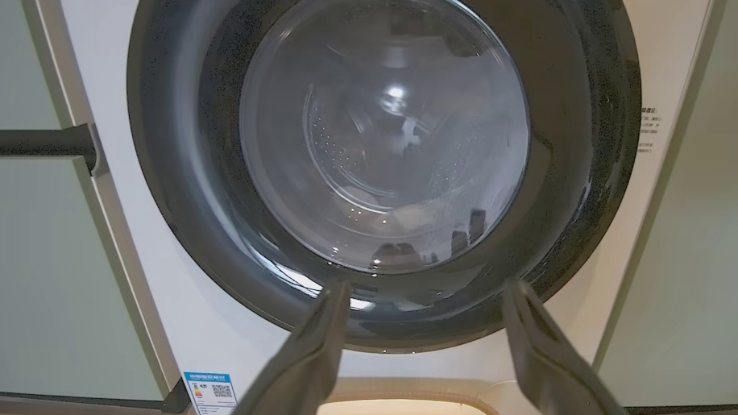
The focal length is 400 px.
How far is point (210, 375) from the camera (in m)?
0.564
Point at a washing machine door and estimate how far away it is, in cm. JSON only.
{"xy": [172, 154], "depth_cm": 37.7}
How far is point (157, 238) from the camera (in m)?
0.455
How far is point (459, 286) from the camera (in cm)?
45.6
